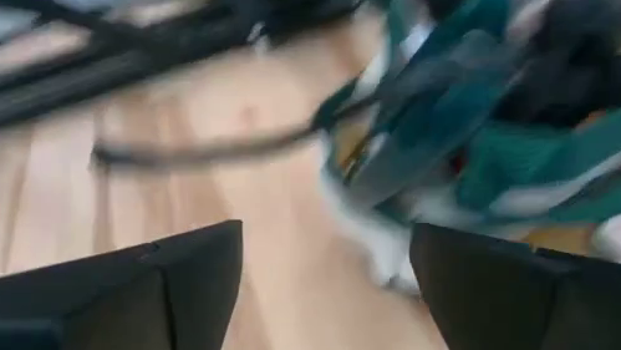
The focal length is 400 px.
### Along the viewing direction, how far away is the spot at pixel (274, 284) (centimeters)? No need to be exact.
approximately 26 cm

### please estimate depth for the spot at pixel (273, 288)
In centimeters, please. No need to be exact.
approximately 26 cm

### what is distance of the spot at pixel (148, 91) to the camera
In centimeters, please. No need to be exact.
approximately 37 cm

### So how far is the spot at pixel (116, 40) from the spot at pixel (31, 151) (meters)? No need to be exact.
approximately 0.12 m

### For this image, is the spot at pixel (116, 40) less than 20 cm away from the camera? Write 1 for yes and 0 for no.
0

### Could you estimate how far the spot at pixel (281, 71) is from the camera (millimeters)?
approximately 367 mm

